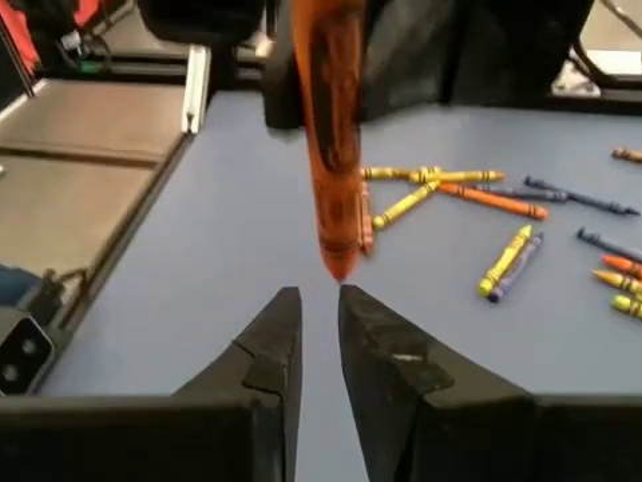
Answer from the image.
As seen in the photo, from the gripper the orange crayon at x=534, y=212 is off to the right.
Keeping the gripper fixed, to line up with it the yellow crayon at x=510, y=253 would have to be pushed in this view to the left.
